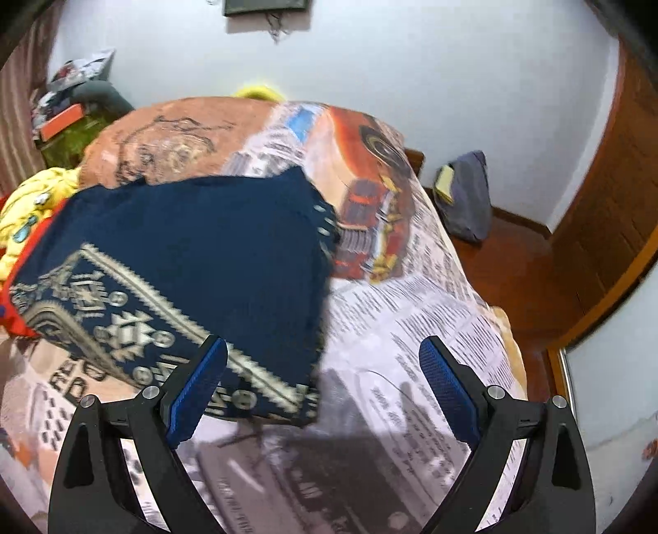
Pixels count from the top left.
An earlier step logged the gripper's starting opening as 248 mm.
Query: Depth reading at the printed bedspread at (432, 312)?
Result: By my estimate, the printed bedspread at (432, 312) is 8.4 inches from the camera.
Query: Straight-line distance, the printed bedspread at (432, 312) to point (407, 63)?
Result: The distance separating the printed bedspread at (432, 312) and point (407, 63) is roughly 46.8 inches.
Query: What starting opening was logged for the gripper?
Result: 248 mm
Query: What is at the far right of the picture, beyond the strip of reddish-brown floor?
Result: It is a brown wooden door.
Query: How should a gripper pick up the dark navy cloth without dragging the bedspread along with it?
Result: Pinch only a raised fold or edge of the navy cloth and lift it gently straight up.
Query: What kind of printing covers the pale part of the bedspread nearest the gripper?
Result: Newspaper-style text
